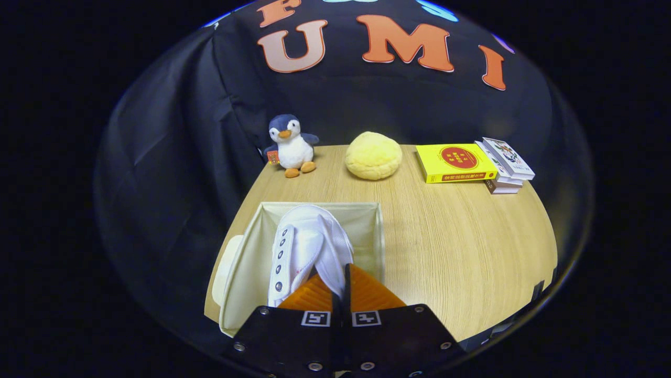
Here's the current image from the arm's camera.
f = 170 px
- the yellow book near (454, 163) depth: 44.0 centimeters
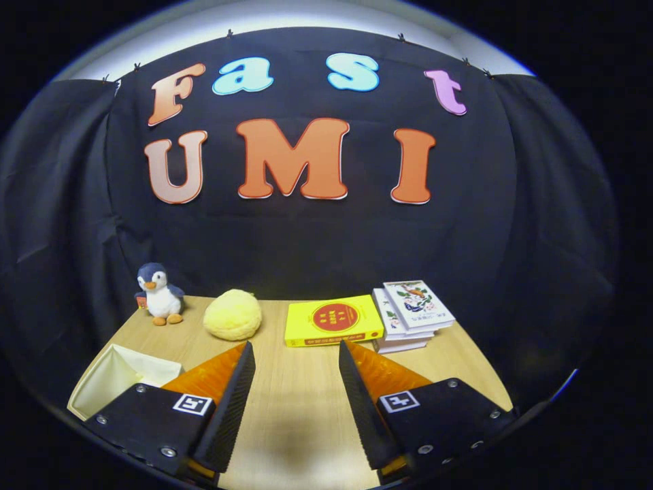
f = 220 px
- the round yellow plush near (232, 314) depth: 50.4 centimeters
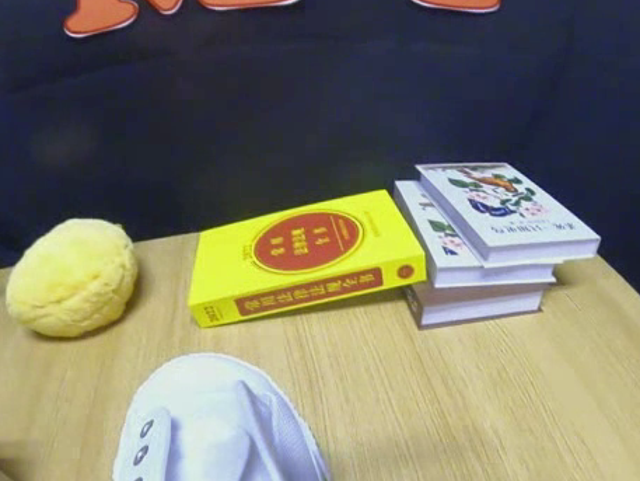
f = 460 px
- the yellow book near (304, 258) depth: 49.2 centimeters
